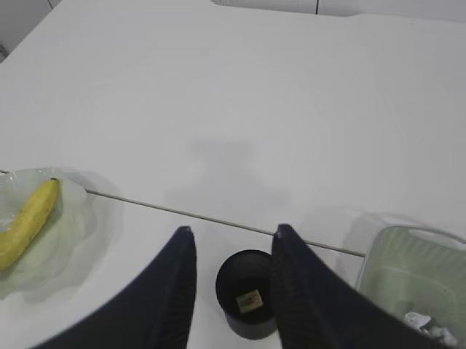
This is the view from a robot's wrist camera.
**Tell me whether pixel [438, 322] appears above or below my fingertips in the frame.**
Below

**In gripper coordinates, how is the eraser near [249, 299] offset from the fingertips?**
Right by 28 millimeters, then down by 292 millimeters, then forward by 257 millimeters

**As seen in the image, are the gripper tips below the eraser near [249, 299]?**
No

